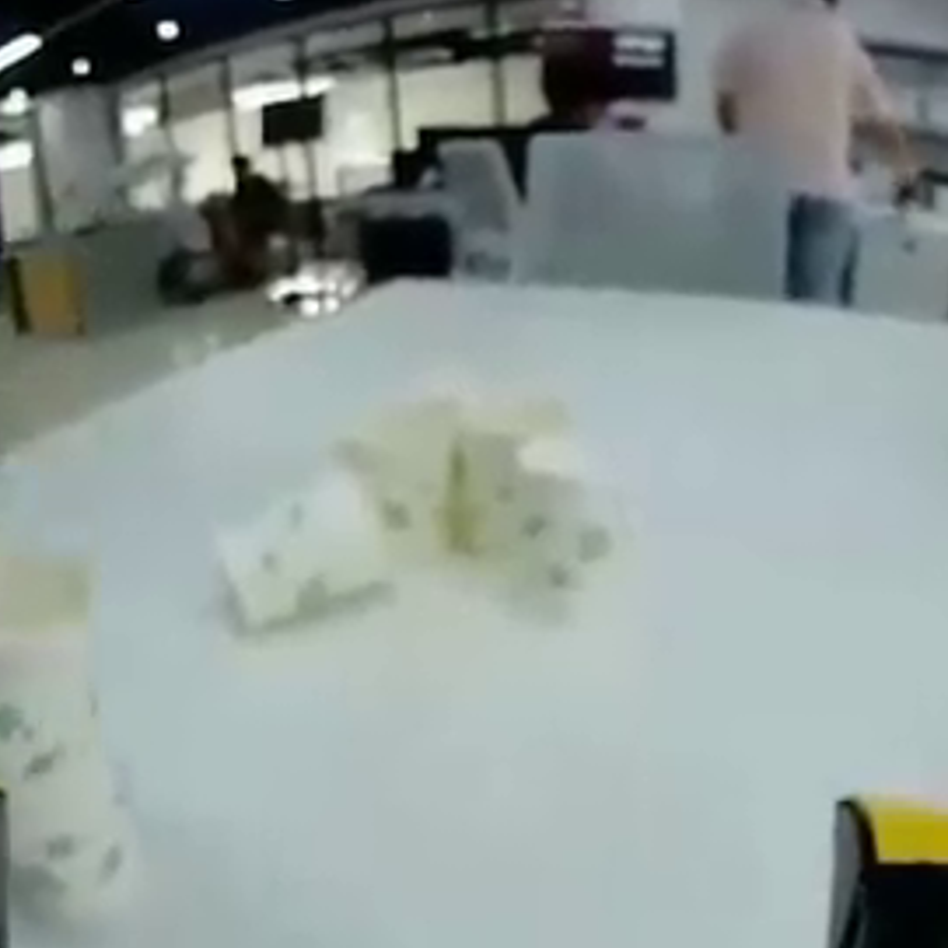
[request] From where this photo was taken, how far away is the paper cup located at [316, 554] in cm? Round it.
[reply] Approximately 37 cm.
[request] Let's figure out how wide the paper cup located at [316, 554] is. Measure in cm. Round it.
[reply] Approximately 6 cm.
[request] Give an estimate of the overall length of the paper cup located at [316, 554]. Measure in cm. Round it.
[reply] Approximately 8 cm.
